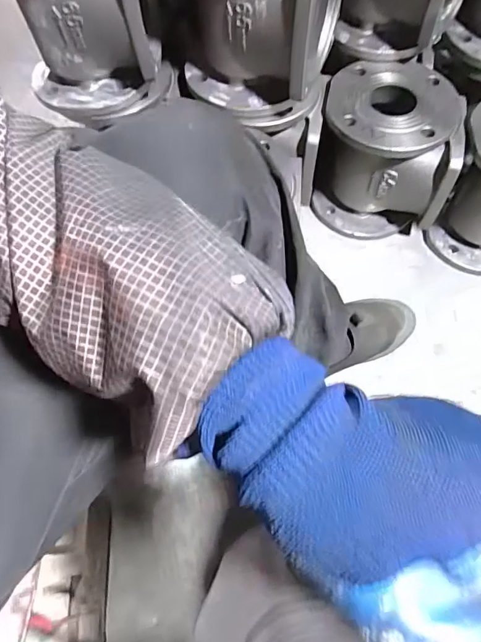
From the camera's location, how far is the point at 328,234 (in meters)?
0.743

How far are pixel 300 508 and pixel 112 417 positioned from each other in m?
0.168

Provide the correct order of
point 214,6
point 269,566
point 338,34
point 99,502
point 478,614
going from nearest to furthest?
point 478,614
point 269,566
point 214,6
point 99,502
point 338,34

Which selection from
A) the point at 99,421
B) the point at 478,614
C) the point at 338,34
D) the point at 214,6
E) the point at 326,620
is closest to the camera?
the point at 478,614

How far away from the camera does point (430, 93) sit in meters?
0.616

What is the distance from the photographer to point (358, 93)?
0.633 meters

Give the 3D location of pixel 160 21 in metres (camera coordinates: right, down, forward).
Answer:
(-0.121, -0.452, 0.692)

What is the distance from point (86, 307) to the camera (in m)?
0.164

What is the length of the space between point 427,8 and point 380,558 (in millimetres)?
675

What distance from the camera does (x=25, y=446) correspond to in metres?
0.272

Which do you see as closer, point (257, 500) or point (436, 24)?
point (257, 500)

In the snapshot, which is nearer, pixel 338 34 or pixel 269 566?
pixel 269 566

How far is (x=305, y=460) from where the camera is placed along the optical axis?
145 mm

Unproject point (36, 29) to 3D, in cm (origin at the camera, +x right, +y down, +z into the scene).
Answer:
(-25.2, -35.9, 56.5)

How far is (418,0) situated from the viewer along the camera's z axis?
0.587m

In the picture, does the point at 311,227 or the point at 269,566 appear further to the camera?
the point at 311,227

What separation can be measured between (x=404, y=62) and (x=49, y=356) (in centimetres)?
66.9

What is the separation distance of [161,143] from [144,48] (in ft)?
1.326

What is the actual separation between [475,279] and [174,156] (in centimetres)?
60.2

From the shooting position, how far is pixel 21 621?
35.7cm

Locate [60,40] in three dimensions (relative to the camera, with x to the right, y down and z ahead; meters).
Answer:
(-0.220, -0.343, 0.561)

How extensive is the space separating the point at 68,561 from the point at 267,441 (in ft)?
1.646

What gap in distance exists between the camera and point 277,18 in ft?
1.696
